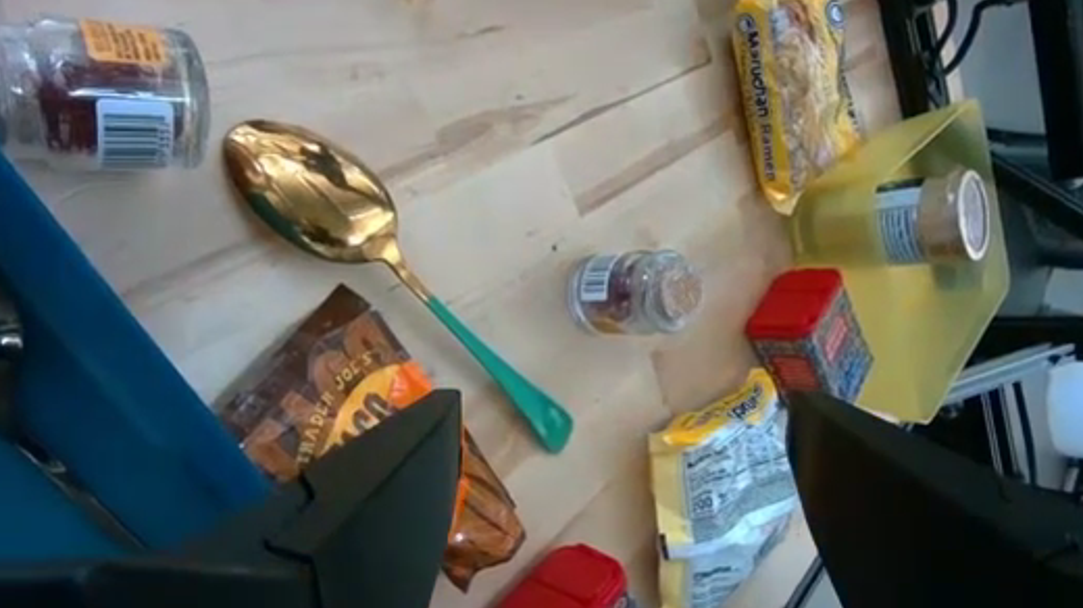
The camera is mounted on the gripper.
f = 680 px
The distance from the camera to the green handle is 32.1 cm.
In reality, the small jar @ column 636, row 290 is 3.9 cm wide.
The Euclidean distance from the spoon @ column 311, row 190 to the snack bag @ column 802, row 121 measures 31.9 cm.
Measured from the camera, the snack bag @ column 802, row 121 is 43.3 cm away.
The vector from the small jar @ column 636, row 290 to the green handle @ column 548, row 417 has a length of 7.3 cm.
